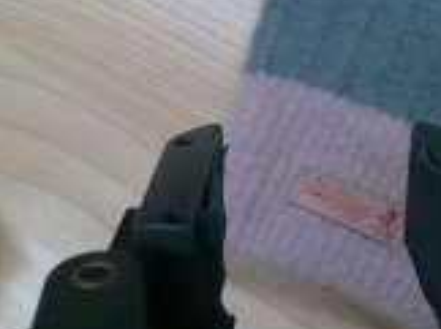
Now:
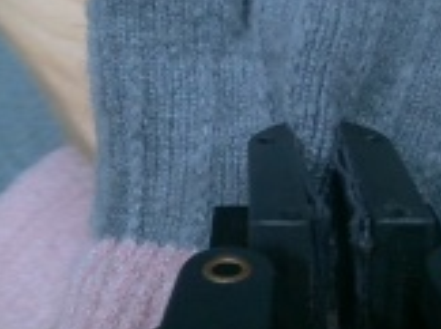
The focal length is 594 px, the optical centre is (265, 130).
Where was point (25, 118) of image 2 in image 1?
out of view
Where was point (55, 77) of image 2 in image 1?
out of view
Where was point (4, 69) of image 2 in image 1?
out of view
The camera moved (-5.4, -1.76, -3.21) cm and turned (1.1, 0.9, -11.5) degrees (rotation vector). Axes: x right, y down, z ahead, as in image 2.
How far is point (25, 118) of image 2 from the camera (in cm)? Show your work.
Match in image 1: out of view, so can't triangulate
Depth: about 22.6 cm
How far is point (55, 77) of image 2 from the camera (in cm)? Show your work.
Match in image 1: out of view, so can't triangulate
Depth: about 23.9 cm
